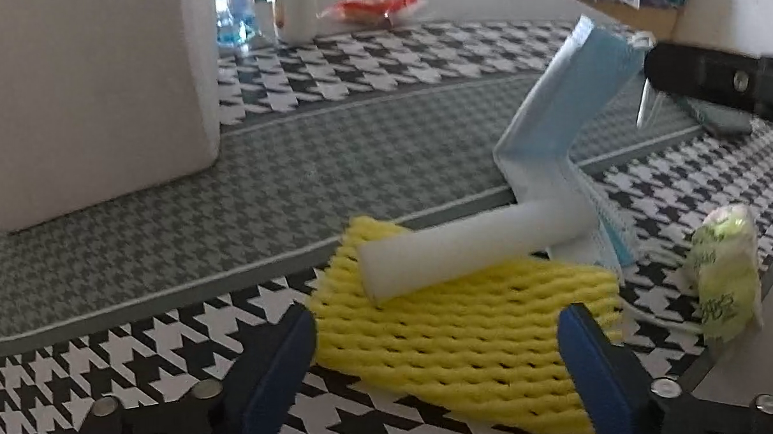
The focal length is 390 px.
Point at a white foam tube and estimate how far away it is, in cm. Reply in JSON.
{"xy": [398, 265], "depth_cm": 13.2}
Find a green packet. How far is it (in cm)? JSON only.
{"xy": [721, 265], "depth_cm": 14.2}
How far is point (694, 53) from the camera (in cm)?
9.7
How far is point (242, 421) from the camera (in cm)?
6.1
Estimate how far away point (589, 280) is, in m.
0.141
